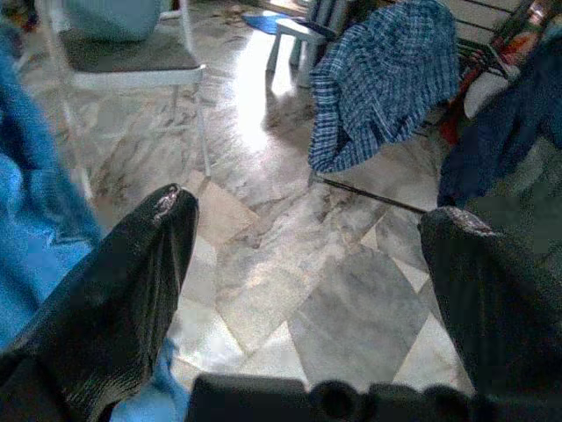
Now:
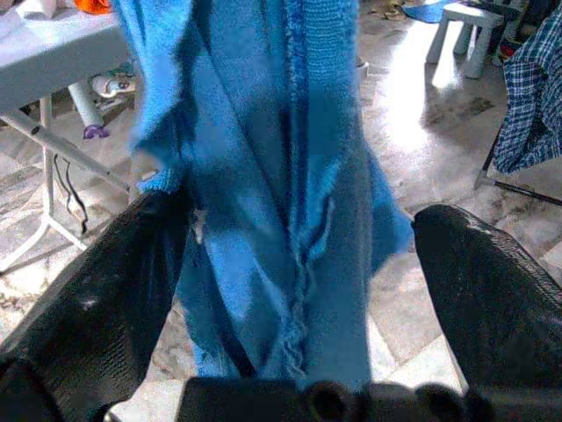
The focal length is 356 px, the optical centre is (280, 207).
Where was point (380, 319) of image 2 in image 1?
[230, 315]
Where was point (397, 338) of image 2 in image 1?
[245, 332]
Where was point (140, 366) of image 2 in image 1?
on the gripper
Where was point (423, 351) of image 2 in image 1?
[269, 340]
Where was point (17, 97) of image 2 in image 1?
out of view
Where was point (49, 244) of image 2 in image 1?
out of view
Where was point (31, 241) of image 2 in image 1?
out of view
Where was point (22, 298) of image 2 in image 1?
out of view
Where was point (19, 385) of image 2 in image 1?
on the gripper
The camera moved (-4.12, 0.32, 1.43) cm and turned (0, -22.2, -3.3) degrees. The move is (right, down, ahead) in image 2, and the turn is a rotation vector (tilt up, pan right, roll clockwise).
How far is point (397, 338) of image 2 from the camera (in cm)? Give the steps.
In image 1: (245, 332)
Lens distortion: small
Corrected for the turn = (245, 332) rotated by (0, 22.2, 3.3) degrees = (378, 338)
Disparity in x = 378 − 397 = -19 px
Pixels from centre = 378 − 280 = 98 px
Depth = (focal length × move right − pixels from centre × move ahead) ÷ disparity = (356 × (-4.12) − 98 × 1.43) ÷ (-19) = (-1466.72 − 140.14) ÷ (-19) = -1606.86 ÷ (-19) = 84.6 cm
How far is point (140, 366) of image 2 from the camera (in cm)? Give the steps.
In image 1: it moves with the camera, so can't triangulate
Depth by eye ≈ 7.1 cm
